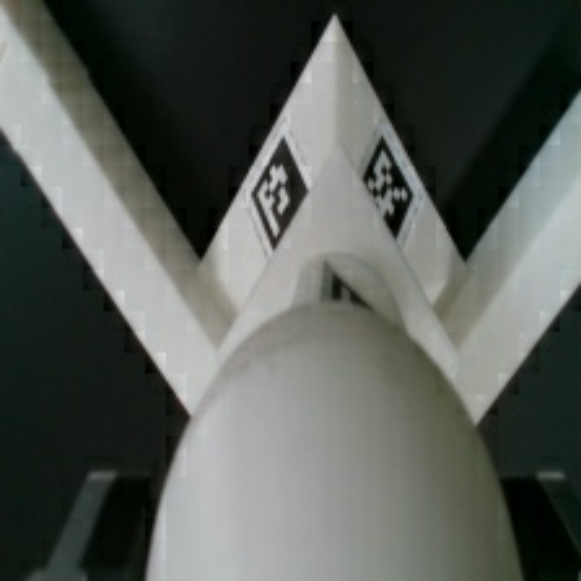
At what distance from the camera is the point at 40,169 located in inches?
6.37

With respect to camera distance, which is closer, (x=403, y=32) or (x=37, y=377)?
(x=403, y=32)

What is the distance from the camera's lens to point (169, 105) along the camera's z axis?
186 mm

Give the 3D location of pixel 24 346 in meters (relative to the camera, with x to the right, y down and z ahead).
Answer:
(-0.138, 0.017, 0.210)

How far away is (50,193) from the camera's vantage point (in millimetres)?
164

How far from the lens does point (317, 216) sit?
0.128 m

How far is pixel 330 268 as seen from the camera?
0.116 metres

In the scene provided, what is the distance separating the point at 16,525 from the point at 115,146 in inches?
5.67

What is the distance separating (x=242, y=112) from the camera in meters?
0.185

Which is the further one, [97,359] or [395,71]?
[97,359]

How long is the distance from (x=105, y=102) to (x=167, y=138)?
29mm

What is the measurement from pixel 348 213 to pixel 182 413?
12.6cm

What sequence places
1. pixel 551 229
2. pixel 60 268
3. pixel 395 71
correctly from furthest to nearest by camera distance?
1. pixel 60 268
2. pixel 395 71
3. pixel 551 229

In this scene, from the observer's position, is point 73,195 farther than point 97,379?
No

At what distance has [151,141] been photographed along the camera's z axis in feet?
0.620

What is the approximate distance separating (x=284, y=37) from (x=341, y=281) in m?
0.091

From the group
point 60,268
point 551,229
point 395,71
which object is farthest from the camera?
point 60,268

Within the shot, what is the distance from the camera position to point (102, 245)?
167 millimetres

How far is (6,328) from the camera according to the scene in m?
0.209

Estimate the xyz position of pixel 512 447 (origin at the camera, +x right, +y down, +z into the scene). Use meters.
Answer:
(0.111, 0.046, 0.210)

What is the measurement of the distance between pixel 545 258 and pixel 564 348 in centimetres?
5.6

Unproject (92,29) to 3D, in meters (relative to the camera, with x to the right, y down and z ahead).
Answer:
(-0.089, -0.063, 0.181)

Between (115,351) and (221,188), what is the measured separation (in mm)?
74
